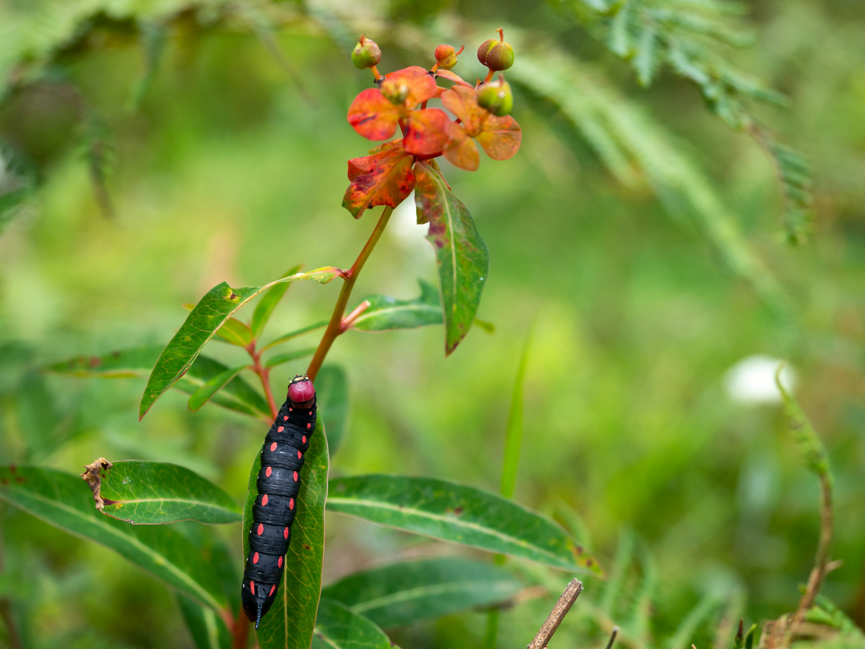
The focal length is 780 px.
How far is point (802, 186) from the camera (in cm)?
25.9
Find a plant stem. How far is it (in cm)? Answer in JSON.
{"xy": [345, 297], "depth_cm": 19.9}
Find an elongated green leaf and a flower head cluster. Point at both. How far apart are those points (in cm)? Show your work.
Elongated green leaf: pixel (459, 518), depth: about 22.6 cm
Flower head cluster: pixel (427, 122), depth: about 18.1 cm
Gap across the image: about 10.4 cm
Depth gap = 22.6 - 18.1 = 4.5 cm
Total distance = sqrt(gap across the image^2 + depth gap^2) = sqrt(10.4^2 + 4.5^2) = 11.3 cm
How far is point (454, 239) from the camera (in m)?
0.18
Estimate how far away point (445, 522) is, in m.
0.23
